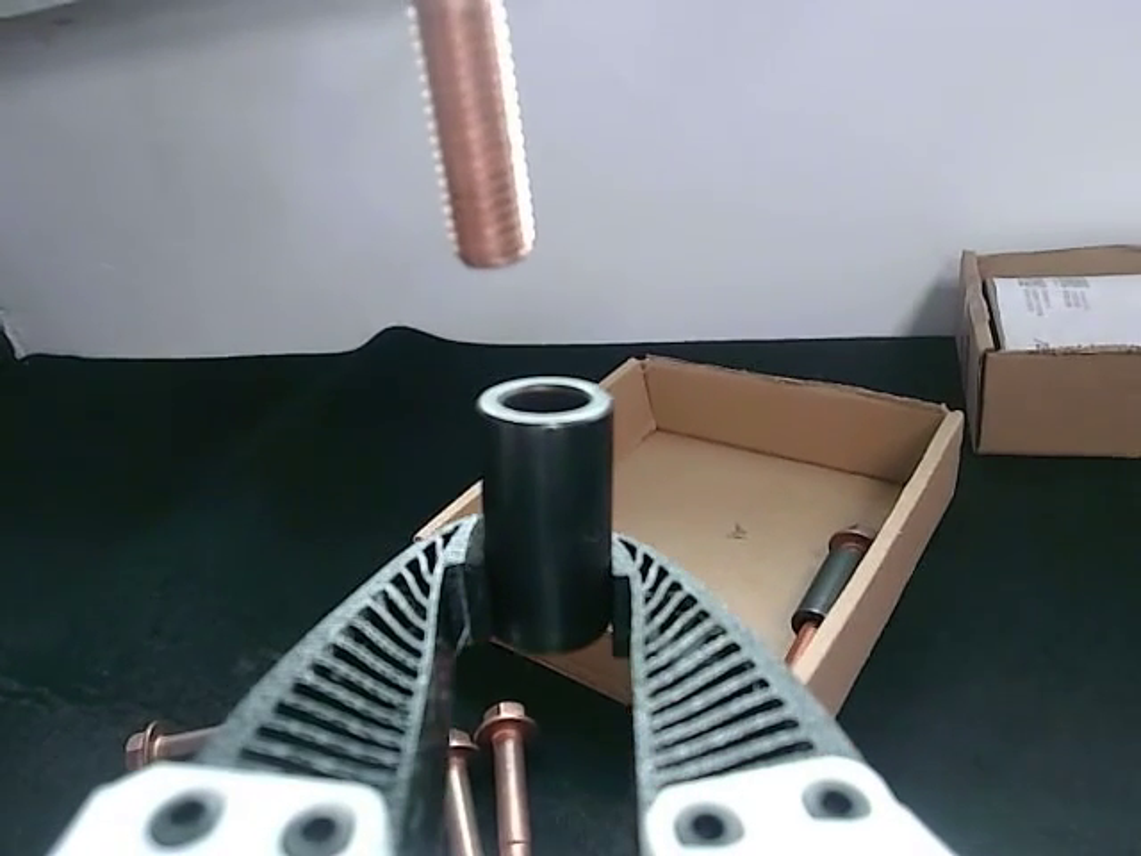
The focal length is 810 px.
the black sleeve physical width = 19mm.
the black sleeve long side = 42mm.
camera-to-black sleeve distance = 117mm.
the cardboard box distance from viewpoint = 370mm.
